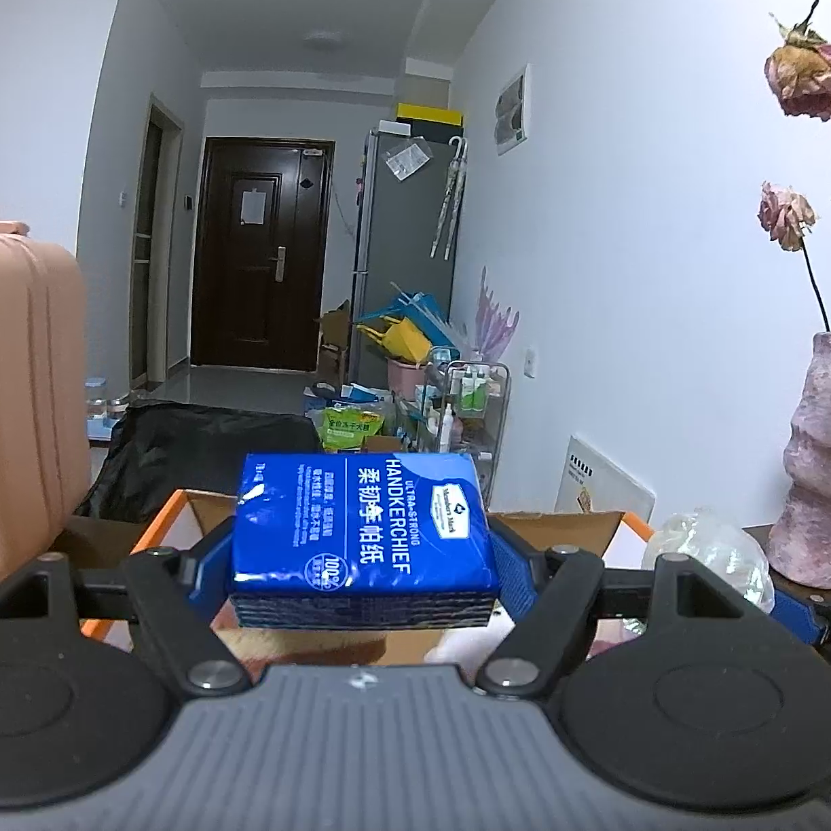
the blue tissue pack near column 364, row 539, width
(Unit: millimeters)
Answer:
69
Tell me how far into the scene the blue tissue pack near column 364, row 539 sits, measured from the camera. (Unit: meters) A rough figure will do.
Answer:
0.13
